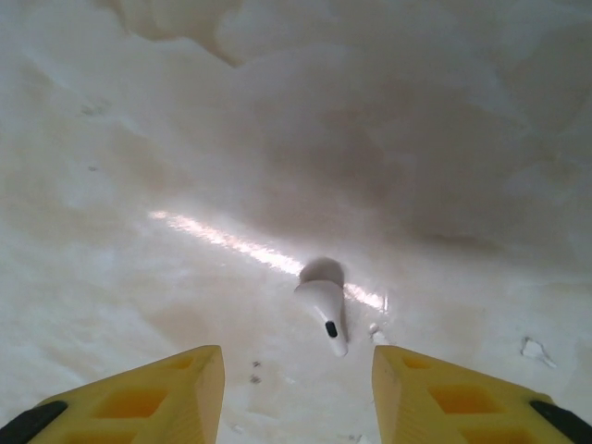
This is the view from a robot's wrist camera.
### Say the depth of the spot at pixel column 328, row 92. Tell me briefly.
10.6cm, roughly.

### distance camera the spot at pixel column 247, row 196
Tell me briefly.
About 12.1cm.

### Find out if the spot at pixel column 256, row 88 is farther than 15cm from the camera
no

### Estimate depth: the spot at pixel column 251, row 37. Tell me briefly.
Close to 10.3cm.

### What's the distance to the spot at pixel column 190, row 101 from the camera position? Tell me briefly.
Around 11.3cm.

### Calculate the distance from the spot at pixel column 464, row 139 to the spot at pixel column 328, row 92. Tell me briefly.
It comes to 4.1cm.

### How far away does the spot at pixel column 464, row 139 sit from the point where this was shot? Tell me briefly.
Somewhere near 10.4cm.

